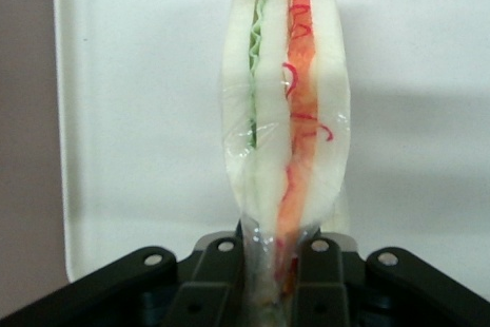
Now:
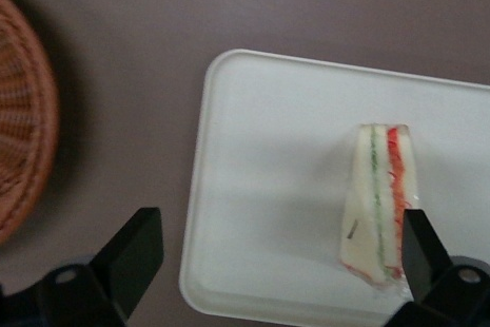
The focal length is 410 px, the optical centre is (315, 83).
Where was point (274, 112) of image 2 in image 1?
[168, 10]
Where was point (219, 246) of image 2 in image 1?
[117, 214]
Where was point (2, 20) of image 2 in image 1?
out of view
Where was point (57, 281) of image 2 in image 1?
on the gripper
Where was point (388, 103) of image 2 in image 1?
out of view
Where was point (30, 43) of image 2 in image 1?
out of view
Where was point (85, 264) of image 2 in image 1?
on the gripper
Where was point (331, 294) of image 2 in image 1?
hidden
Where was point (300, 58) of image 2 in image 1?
out of view
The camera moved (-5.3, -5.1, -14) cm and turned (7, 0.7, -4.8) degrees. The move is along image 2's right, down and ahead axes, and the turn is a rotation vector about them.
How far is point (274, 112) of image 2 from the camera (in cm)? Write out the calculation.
Same point in image 1: (168, 10)
Lens distortion: small
With the camera's turn undone = (168, 10) rotated by (-7, -0.7, 4.8) degrees = (169, 49)
Shift in x = 169 - 274 = -105 px
Pixels from centre = 169 - 315 = -146 px
Depth = (focal length × move right - pixels from centre × move ahead) / shift = (410 × (-5.3) - (-146) × (-14)) / (-105) = (-2173 - 2044) / (-105) = -4217 / (-105) = 40.2 cm
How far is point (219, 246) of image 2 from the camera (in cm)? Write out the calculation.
Same point in image 1: (117, 214)
Lens distortion: small
With the camera's turn undone = (117, 214) rotated by (-7, -0.7, 4.8) degrees = (88, 254)
Shift in x = 88 - 219 = -131 px
Pixels from centre = 88 - 315 = -227 px
Depth = (focal length × move right - pixels from centre × move ahead) / shift = (410 × (-5.3) - (-227) × (-14)) / (-131) = (-2173 - 3178) / (-131) = -5351 / (-131) = 40.8 cm
